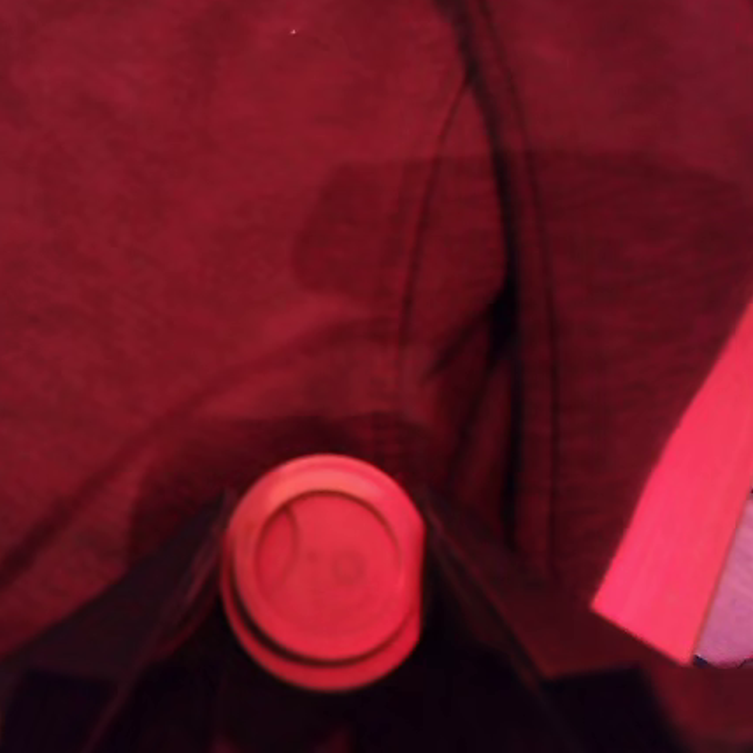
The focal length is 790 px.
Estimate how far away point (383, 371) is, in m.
0.153
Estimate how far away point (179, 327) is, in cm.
15.6
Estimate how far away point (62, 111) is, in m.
0.178
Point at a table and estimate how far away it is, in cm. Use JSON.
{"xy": [78, 229], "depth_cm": 16.4}
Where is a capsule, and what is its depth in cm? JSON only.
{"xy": [325, 571], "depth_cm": 10.9}
